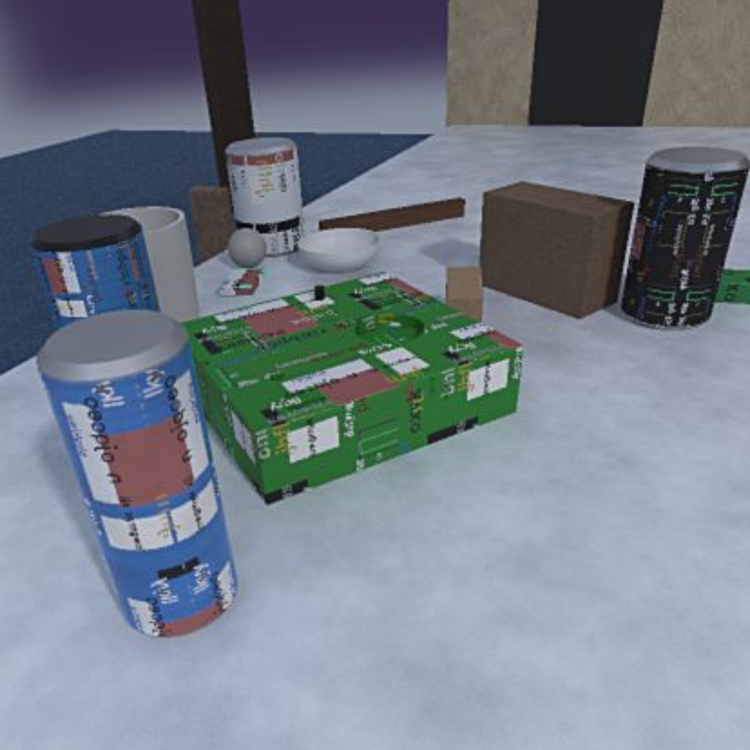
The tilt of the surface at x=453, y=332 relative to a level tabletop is 0 deg.
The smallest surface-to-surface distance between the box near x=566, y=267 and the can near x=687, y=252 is 0.7cm.
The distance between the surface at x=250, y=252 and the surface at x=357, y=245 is 11.4cm.
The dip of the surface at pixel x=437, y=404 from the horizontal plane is 90 deg.
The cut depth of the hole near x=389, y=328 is 0.9cm.
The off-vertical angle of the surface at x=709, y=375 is 90 deg.
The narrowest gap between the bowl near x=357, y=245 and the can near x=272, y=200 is 2.9cm.
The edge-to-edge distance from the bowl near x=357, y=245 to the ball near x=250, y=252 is 3.6cm.
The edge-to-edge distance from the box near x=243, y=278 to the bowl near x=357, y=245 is 3.9cm.
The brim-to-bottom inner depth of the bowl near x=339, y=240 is 2.2cm.
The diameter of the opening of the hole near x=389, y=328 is 4.6cm.
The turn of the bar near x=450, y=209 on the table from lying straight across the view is 23 deg.
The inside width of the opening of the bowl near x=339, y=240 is 8.1cm.
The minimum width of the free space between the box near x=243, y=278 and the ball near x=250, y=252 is 0.9cm.
